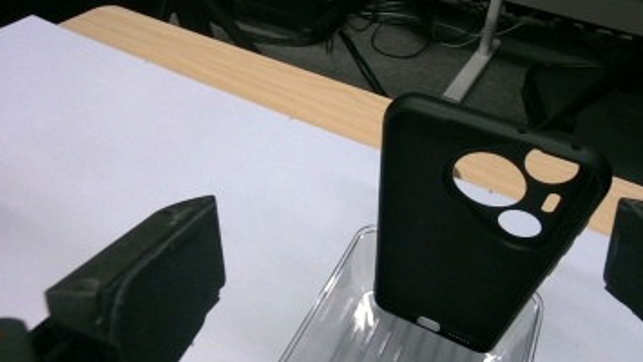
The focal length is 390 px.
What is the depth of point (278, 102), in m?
0.430
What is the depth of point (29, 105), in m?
0.384
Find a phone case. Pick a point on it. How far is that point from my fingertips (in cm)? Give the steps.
Where the fingertips would meet: at (408, 206), depth ≈ 11.2 cm
Phone case: at (462, 268), depth ≈ 19.0 cm
Forward = object depth - fingertip depth = 19.0 - 11.2 = 7.8 cm
Right of the fingertips ≈ 3.2 cm
Down from the fingertips ≈ 3.4 cm
Distance = √(forward² + right² + down²) = √(7.8² + 3.2² + 3.4²) = 9.1 cm
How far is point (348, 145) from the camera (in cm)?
36.0
